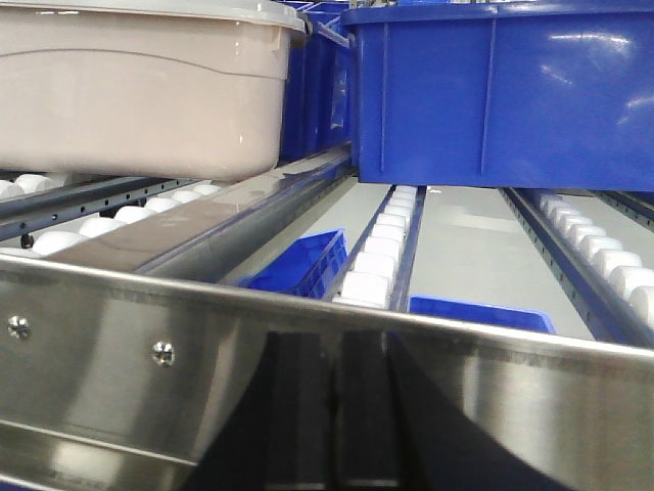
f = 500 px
(1) Find the real distance, not the image one, between the spot at x=571, y=242 and the shelf rail at x=124, y=358. Measure in metres.
Solution: 0.333 m
(2) Tell me which of the large blue bin at x=501, y=92 and the shelf rail at x=124, y=358 is more distant from the lens.
Solution: the large blue bin
(3) What is the distance between the camera and the white bin at x=134, y=92? Measure in metres.
Solution: 0.423 m
(4) Depth-wise, the spot at x=552, y=76 or the spot at x=94, y=437: which comes first?
Solution: the spot at x=94, y=437
(5) Which has the larger depth value, the spot at x=181, y=286 or the spot at x=571, y=242?
Solution: the spot at x=571, y=242
(6) Tell me the distance from the viewpoint to the spot at x=605, y=75. Measure in metres.
Solution: 0.458 m
